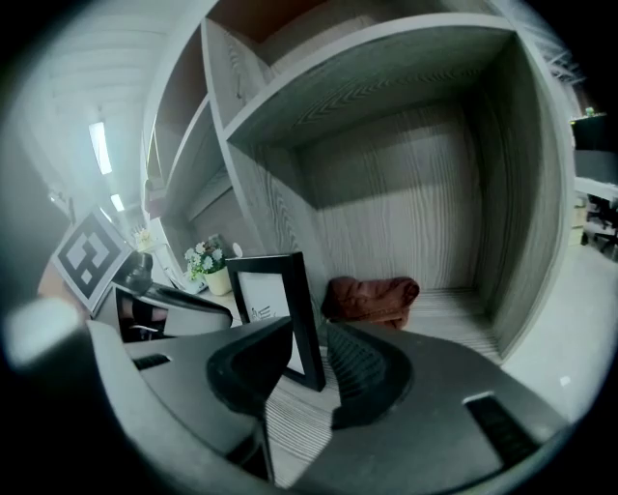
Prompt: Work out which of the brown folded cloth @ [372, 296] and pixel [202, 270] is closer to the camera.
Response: the brown folded cloth @ [372, 296]

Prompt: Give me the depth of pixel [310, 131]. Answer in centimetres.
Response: around 15.7 cm

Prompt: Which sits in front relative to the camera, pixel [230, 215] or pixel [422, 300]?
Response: pixel [422, 300]

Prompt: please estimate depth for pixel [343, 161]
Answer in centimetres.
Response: around 19.2 cm

